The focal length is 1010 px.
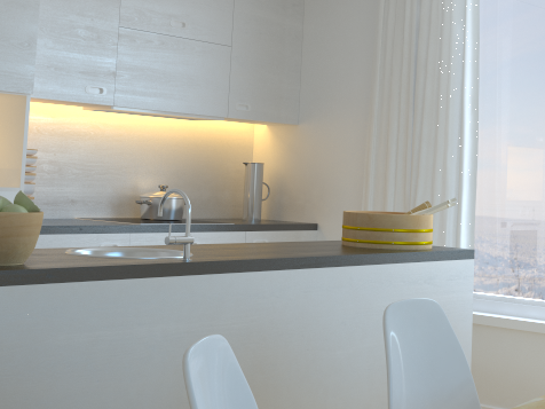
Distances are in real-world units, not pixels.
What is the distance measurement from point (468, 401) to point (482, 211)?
2.78 metres

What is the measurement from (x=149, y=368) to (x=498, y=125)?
3.00 meters

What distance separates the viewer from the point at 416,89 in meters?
5.57

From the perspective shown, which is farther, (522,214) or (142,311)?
(522,214)

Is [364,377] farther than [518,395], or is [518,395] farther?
[518,395]

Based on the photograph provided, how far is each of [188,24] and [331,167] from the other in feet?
4.06

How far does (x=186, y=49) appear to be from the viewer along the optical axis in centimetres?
565

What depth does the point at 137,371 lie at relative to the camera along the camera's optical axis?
299 centimetres

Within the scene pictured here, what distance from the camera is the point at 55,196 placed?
18.3 ft

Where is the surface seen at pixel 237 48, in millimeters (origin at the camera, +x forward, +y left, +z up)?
(5931, 207, 912)

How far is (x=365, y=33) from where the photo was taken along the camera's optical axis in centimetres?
596

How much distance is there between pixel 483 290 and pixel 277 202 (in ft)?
5.06

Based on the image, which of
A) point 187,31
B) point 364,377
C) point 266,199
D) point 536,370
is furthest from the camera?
point 266,199

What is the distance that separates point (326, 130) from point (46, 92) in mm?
1820

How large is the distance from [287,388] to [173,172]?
2895mm

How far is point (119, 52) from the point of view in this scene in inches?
210

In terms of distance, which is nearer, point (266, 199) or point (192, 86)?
point (192, 86)

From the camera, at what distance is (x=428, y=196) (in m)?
5.51

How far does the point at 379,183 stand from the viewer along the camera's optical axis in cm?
579

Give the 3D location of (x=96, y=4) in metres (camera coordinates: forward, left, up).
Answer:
(5.22, 0.90, 1.03)

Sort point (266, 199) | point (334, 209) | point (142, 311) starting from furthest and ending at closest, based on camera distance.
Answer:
point (266, 199) > point (334, 209) > point (142, 311)

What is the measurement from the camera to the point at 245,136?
6.55 m

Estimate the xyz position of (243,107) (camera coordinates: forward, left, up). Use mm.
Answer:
(6009, 172, 576)
